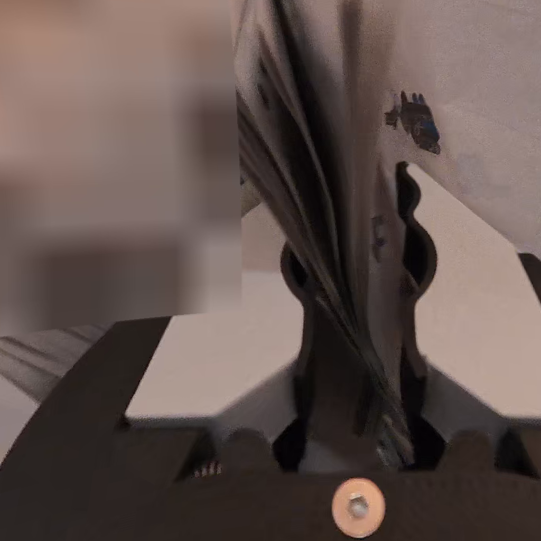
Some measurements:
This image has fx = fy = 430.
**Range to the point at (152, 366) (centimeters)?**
Around 7.7 centimeters

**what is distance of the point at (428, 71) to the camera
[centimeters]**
Around 14.2 centimeters

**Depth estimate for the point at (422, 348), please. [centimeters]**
Around 7.0 centimeters

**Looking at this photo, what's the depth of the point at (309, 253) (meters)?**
Around 0.106 meters

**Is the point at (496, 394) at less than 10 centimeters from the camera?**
Yes

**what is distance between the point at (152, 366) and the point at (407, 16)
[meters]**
Around 0.143 meters

